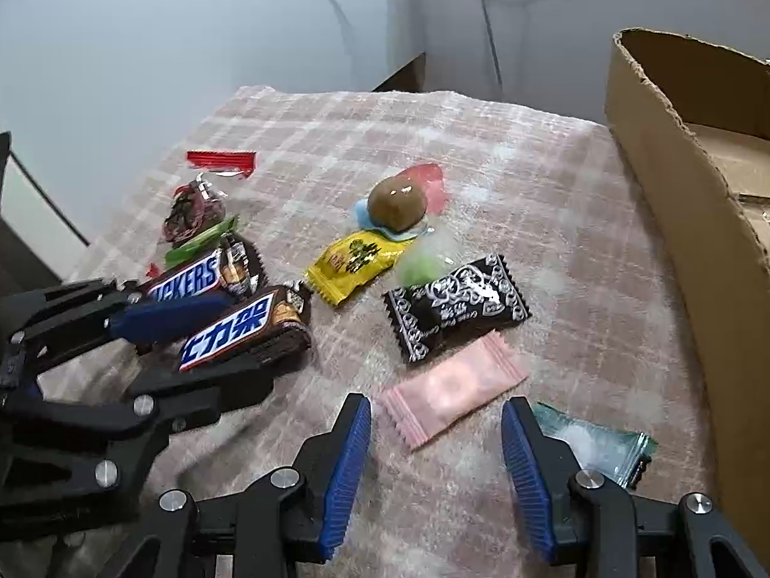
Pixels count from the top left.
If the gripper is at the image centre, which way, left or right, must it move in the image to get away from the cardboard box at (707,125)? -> Left.
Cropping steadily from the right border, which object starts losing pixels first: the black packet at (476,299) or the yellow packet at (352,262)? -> The black packet.
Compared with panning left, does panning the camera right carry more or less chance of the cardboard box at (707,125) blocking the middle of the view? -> More.
